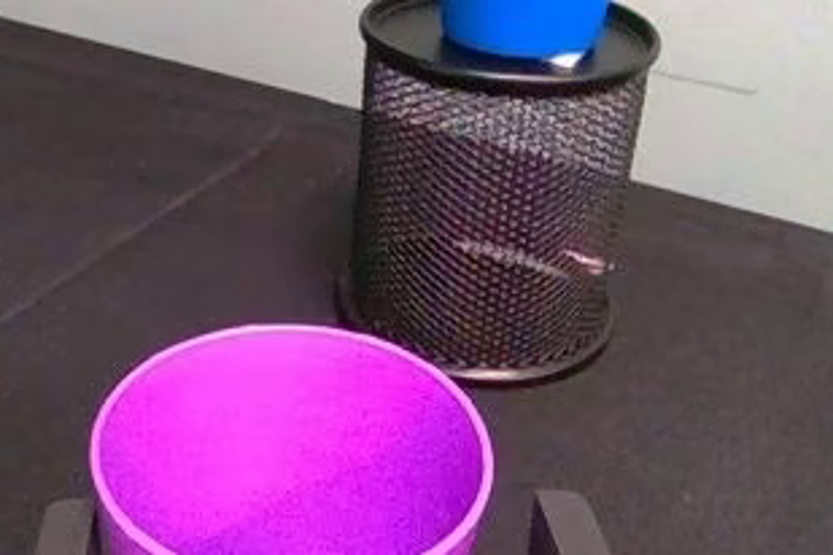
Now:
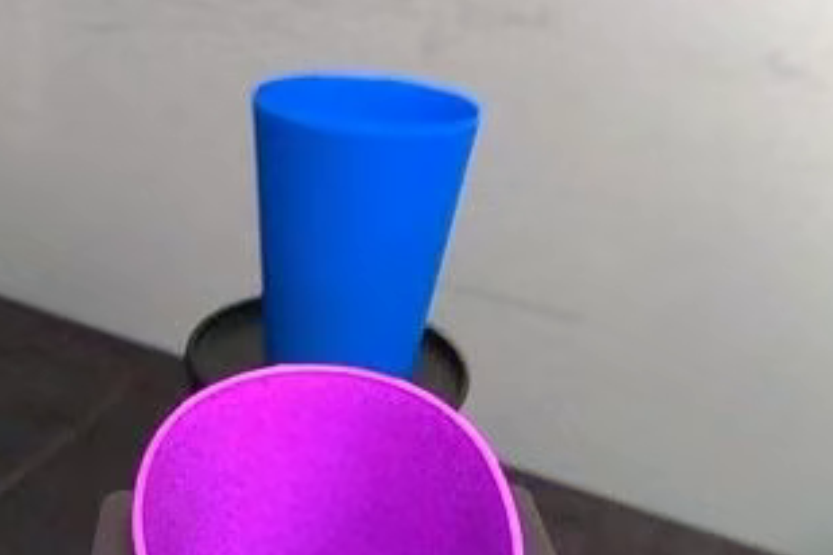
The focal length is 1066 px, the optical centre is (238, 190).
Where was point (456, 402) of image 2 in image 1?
[647, 58]
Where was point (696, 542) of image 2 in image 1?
out of view
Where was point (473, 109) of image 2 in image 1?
out of view
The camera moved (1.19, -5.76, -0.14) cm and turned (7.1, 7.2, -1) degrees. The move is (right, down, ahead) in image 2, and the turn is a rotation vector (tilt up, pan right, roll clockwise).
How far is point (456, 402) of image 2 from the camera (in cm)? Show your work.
Same point in image 1: (647, 58)
Lens distortion: small
Corrected for the turn = (647, 58) rotated by (-7.1, -7.2, 1) degrees = (498, 199)
Disparity in y = 199 − 402 = -203 px
Pixels from centre = 199 − 190 = 9 px
Depth = (focal length × move down − pixels from centre × move ahead) / disparity = (1066 × (-5.76) − 9 × (-0.14)) / (-203) = (-6140.16 − (-1.26)) / (-203) = -6138.9 / (-203) = 30.2 cm
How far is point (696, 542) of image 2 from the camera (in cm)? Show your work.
Same point in image 1: out of view, so can't triangulate
Depth by eye ≈ 40.6 cm
